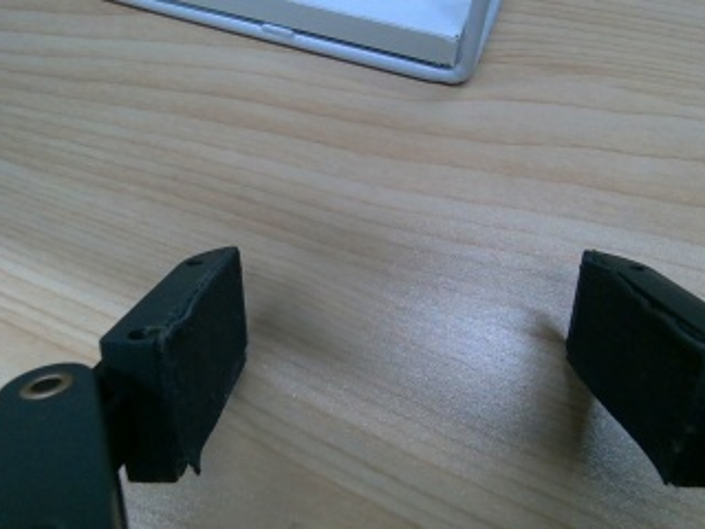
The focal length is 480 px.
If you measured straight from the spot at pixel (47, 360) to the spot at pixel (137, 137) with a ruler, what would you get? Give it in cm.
6.3

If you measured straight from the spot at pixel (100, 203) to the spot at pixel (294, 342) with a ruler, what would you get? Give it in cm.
6.4

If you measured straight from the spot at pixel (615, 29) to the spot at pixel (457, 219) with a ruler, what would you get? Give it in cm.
9.6

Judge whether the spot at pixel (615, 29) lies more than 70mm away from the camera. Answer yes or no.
yes

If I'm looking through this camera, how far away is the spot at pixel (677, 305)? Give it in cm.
6.8

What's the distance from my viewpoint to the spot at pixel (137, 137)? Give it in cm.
13.5

